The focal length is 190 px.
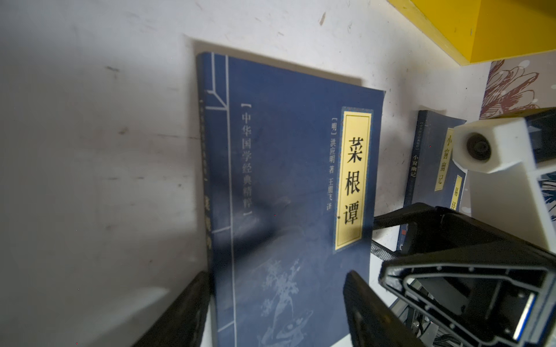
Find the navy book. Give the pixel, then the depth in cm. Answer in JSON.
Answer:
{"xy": [286, 180], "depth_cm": 10.4}

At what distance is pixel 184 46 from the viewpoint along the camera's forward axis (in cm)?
7.5

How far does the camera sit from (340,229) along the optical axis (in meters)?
0.14

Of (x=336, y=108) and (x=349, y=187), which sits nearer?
(x=336, y=108)

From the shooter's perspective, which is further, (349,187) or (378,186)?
(378,186)

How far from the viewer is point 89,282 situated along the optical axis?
0.226ft

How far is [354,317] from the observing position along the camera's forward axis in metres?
0.09

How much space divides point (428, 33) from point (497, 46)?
0.19m

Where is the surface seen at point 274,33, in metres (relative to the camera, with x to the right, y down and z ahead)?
(-0.001, -0.063, 0.097)

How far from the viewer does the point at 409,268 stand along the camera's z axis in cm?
12.1

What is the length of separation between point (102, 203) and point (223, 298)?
63 mm

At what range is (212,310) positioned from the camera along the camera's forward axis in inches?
3.73

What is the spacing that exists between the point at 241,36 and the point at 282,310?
139 mm

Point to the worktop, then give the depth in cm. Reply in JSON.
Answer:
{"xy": [90, 150], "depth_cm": 6.3}

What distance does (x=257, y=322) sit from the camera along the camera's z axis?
107 millimetres

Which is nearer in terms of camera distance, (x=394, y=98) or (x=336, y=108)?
(x=336, y=108)

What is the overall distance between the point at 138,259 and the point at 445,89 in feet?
1.35

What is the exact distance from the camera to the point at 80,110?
2.37 inches

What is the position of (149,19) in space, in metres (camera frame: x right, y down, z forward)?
(-0.043, -0.048, 0.067)
